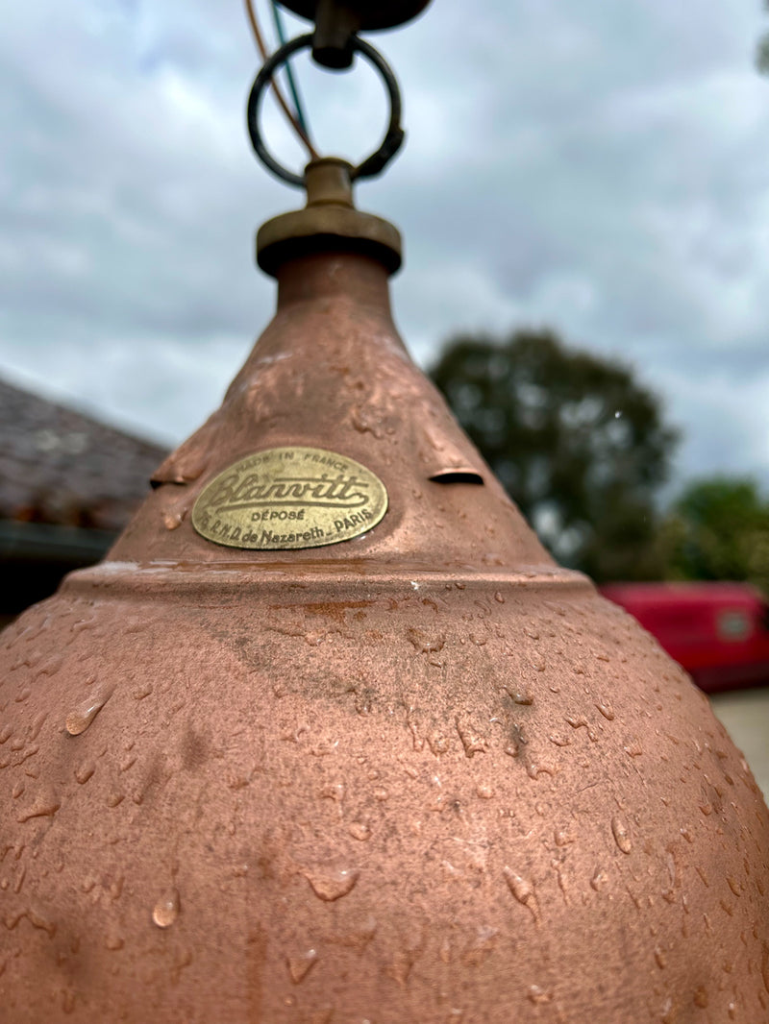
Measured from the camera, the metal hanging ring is 13 inches away.
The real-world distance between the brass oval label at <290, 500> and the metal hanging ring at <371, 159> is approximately 5 inches.
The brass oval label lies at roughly 11 inches from the camera.
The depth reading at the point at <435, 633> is 10 inches.
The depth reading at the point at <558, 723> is 10 inches.
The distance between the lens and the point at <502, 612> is 10 inches.
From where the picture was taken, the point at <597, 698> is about 10 inches away.
